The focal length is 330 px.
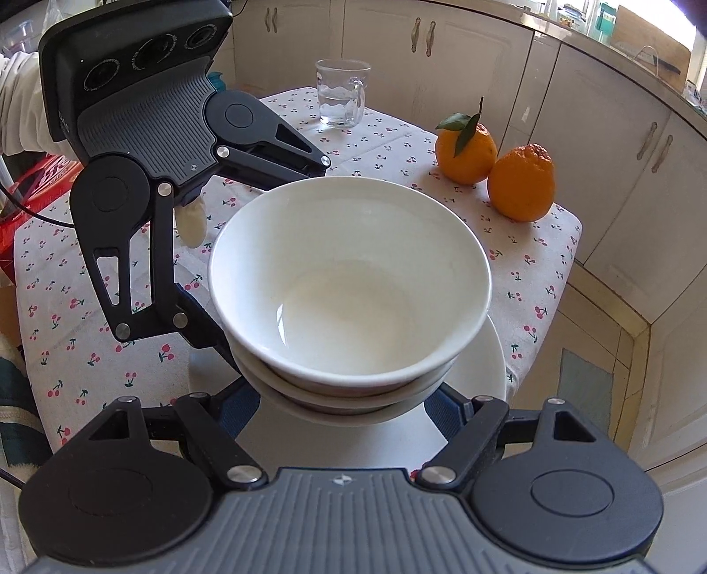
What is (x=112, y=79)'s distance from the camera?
9.7cm

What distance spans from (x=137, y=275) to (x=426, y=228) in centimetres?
25.0

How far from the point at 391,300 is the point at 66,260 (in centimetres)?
34.7

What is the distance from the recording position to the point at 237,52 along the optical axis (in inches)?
57.19

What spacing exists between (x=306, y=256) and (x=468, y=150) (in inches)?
10.95

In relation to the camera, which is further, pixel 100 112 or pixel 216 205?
pixel 216 205

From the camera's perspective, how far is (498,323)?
9.95 inches

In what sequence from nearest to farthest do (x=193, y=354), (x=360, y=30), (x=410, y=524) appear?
(x=410, y=524) < (x=193, y=354) < (x=360, y=30)

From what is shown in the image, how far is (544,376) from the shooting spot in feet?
2.672

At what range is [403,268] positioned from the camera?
148 mm

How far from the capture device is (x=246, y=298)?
12.4cm

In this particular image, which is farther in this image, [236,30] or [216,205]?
[236,30]

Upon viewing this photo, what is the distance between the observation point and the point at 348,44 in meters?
1.044

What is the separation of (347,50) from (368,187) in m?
1.355

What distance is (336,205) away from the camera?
0.147 metres

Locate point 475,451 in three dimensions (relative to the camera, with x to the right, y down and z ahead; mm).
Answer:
(30, 33, 65)

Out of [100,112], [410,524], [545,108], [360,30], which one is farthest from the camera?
[360,30]

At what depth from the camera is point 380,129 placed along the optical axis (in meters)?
0.444

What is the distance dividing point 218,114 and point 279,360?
0.147 m

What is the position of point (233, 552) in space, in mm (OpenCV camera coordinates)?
(-16, 36, 36)

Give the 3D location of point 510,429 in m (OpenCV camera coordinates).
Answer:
(0.048, 0.036, 0.081)

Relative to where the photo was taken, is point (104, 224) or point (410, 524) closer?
point (410, 524)

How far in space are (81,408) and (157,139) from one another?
0.644ft
